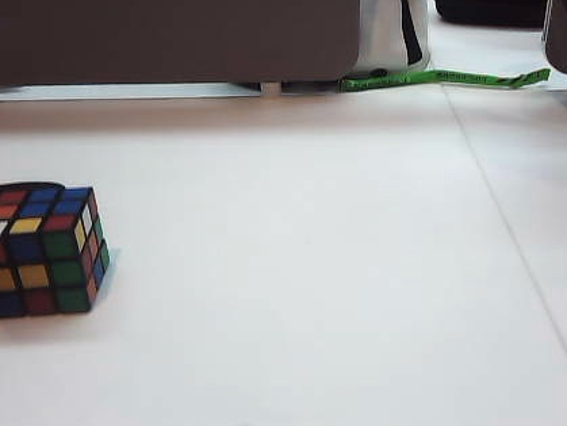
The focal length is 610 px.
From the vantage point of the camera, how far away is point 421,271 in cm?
40.3

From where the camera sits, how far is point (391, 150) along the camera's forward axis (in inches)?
22.48

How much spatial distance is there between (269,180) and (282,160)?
42 mm

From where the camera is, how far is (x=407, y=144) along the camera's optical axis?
58.2 cm

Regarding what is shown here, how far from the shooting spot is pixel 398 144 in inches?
22.95

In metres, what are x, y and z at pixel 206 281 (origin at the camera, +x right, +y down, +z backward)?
(-0.050, 0.045, -0.403)

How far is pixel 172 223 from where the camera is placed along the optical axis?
0.471 m

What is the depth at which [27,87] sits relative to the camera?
2.546 feet

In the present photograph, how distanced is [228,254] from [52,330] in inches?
4.79

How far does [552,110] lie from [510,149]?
0.120 meters

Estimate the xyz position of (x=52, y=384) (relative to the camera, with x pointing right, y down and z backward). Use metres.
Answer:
(-0.121, 0.090, -0.331)

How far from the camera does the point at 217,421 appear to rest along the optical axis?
30.3cm

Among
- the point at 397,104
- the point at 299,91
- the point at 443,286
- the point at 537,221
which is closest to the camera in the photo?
the point at 443,286

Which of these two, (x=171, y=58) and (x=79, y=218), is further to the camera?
(x=171, y=58)

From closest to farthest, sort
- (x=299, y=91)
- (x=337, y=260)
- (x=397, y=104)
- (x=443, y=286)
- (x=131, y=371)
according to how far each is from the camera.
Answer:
(x=131, y=371)
(x=443, y=286)
(x=337, y=260)
(x=397, y=104)
(x=299, y=91)

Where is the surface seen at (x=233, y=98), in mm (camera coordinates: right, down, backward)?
(-58, -134, -717)

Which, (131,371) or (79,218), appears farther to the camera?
(79,218)

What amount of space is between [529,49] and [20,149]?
66.2 centimetres

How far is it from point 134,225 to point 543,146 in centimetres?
37.1

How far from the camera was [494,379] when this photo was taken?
0.317 meters

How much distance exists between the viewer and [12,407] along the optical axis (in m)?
0.318

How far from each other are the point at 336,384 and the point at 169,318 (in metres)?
0.113
